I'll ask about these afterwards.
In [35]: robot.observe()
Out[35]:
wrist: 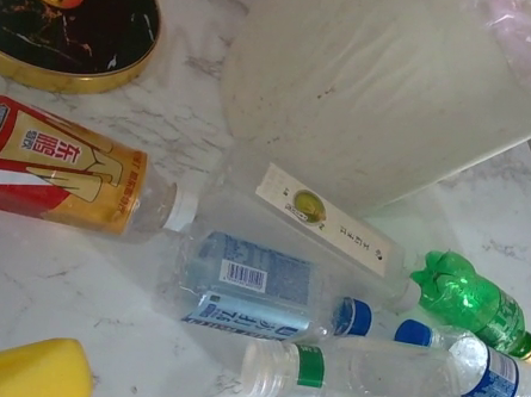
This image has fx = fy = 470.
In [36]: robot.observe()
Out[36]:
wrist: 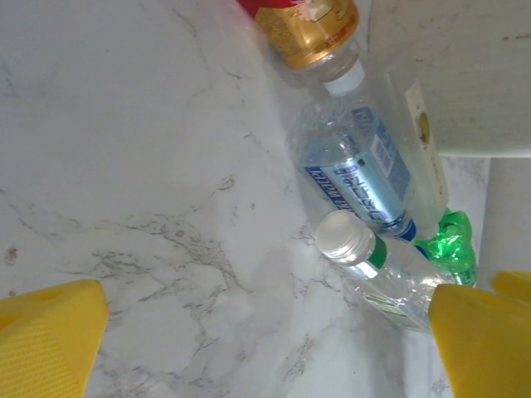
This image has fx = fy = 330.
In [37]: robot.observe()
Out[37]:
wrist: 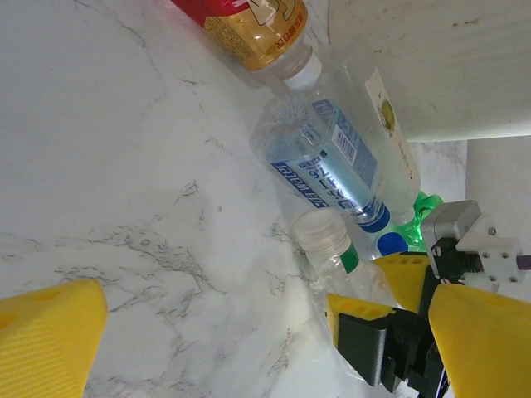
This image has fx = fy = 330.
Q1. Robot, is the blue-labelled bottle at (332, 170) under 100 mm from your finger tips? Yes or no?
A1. no

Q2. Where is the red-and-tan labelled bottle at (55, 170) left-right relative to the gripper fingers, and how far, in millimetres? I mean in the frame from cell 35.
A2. 150 mm left

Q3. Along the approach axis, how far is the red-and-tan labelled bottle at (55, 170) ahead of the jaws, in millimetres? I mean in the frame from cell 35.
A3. approx. 170 mm

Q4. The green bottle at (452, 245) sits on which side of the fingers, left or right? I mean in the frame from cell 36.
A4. right

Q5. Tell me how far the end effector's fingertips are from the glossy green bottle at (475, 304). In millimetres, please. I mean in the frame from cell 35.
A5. approx. 372 mm

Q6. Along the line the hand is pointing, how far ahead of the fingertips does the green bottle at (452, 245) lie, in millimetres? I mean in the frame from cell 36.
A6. approx. 239 mm

